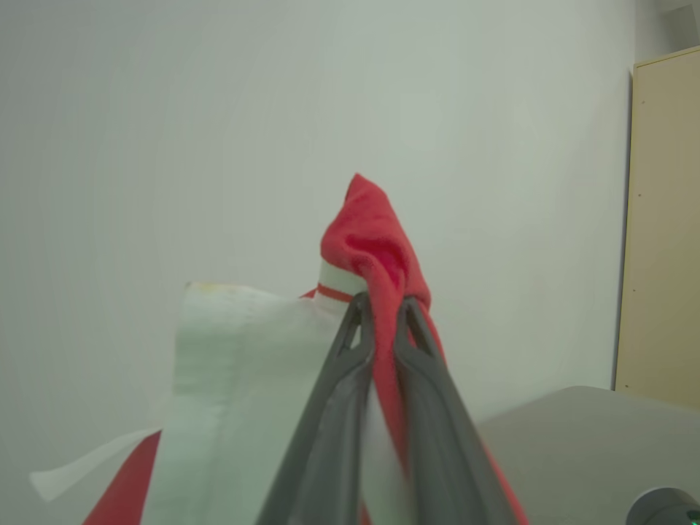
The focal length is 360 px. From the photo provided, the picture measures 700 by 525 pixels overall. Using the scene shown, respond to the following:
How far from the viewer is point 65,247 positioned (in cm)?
44.3

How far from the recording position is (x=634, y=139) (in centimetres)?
110.7

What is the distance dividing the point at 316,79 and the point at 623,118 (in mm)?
1151

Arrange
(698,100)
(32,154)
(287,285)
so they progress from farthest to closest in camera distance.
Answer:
(698,100), (287,285), (32,154)

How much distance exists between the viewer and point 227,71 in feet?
1.717

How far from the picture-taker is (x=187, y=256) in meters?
0.516

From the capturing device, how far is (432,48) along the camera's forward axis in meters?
0.703

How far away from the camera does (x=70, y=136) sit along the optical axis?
43.7 centimetres

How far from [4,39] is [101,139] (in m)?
0.136

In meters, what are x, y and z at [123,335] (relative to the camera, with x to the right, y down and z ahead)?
(-0.286, 0.093, 0.481)

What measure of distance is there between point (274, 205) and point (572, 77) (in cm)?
96.3

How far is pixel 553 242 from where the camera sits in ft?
3.102

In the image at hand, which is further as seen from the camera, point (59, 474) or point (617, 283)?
point (617, 283)

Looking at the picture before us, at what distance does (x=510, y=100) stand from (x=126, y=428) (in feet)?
3.204

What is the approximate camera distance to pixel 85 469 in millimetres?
462

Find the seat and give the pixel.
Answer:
(615,438)

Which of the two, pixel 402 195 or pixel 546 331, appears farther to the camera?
pixel 546 331

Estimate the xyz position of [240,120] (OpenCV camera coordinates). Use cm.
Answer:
(-16.1, -21.0, 53.9)
